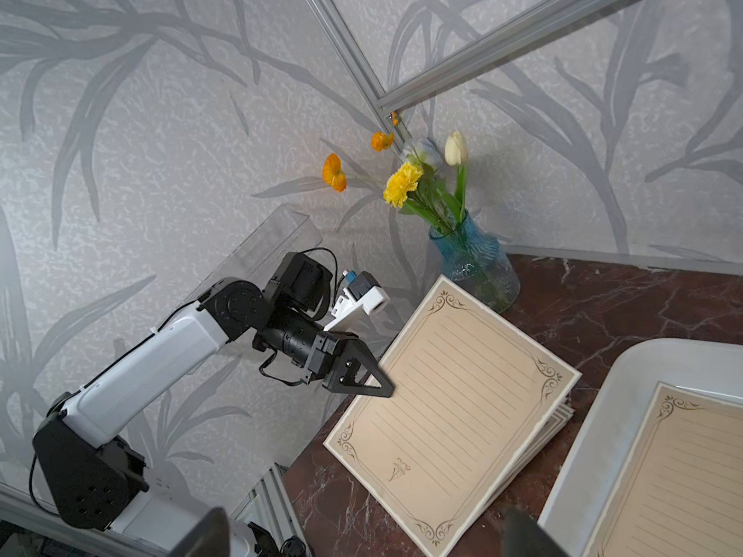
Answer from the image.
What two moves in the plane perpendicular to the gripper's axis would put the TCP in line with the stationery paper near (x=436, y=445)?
right: 9.6 cm / down: 27.4 cm

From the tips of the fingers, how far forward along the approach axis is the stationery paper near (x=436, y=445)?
30.2 cm

